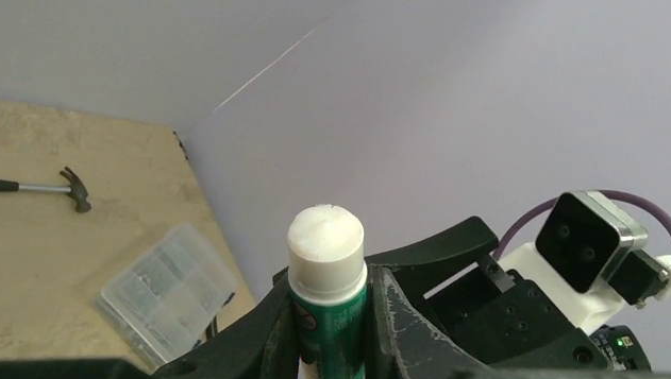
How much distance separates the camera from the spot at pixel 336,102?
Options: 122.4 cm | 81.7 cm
81.7 cm

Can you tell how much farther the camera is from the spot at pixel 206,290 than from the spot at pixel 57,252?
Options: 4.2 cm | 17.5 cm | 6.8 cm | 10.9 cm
10.9 cm

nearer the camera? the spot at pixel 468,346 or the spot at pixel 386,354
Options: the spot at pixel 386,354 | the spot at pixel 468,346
the spot at pixel 386,354

